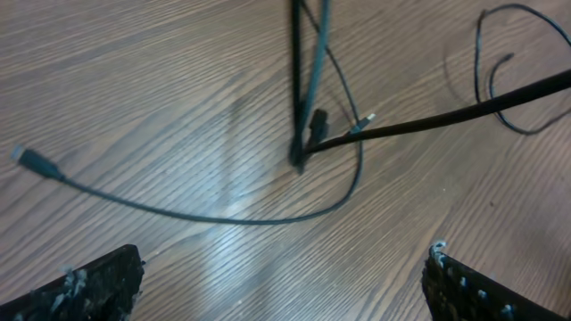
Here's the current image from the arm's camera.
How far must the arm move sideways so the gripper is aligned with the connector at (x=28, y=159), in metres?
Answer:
0.227 metres left
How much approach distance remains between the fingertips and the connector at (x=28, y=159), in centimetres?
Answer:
Approximately 15.7 centimetres
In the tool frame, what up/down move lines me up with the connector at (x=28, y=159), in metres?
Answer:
0.038 metres down
